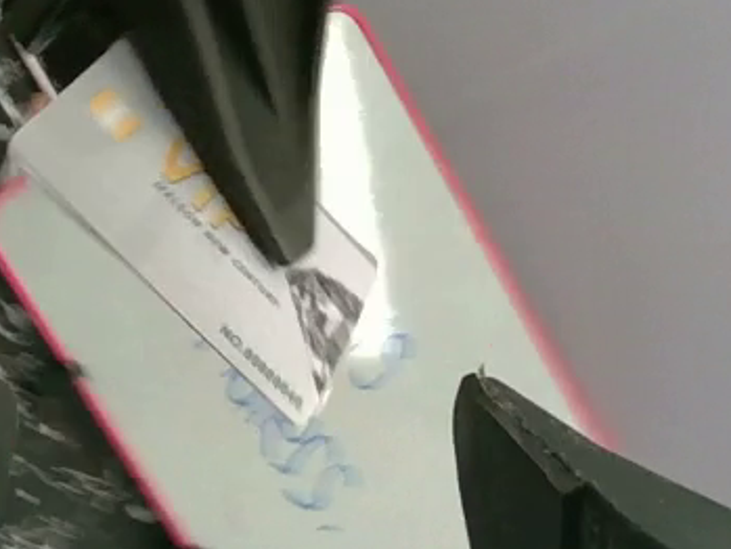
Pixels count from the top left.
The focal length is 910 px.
Prompt: Where along the depth axis is the spot at (692,441), counting from the camera?
(1) 66.8 cm
(2) 119.2 cm
Response: 1

Prompt: Depth to the spot at (197,497), please.
(1) 41.7 cm
(2) 60.0 cm
(3) 86.4 cm
(4) 29.0 cm
Response: 2

Prompt: Which sits further from the lens, the spot at (618,445) or the spot at (65,514)?
(1) the spot at (618,445)
(2) the spot at (65,514)
Response: 1

Prompt: Please report the distance between the lens and the spot at (197,82).
(1) 36.4 cm
(2) 10.1 cm
(3) 5.3 cm
(4) 19.2 cm
Response: 4

Prompt: Of the spot at (482,336) and the spot at (97,32), which is a longer way from the camera?
(1) the spot at (97,32)
(2) the spot at (482,336)
Response: 2

